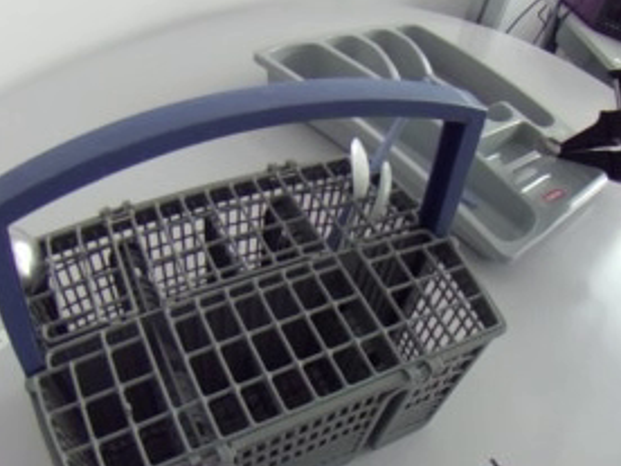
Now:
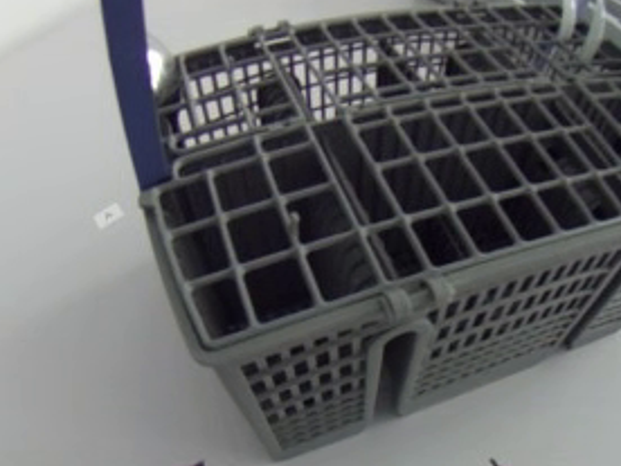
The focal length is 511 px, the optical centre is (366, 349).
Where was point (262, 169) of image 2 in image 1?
[107, 361]
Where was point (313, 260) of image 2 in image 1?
[145, 432]
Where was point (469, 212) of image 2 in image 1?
[248, 390]
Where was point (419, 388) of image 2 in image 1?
out of view
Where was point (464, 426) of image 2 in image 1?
out of view
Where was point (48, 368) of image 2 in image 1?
out of view
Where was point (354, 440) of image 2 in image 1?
out of view
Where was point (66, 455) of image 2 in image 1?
out of view
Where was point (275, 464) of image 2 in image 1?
out of view
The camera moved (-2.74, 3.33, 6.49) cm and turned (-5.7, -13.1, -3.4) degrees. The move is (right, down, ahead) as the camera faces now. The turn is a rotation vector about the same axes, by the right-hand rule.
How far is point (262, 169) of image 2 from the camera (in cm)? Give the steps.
In image 1: (107, 361)
Lens distortion: too large to triangulate
Depth ≈ 14.6 cm
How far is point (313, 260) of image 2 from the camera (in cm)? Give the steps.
In image 1: (145, 432)
Lens distortion: too large to triangulate
Depth ≈ 13.9 cm
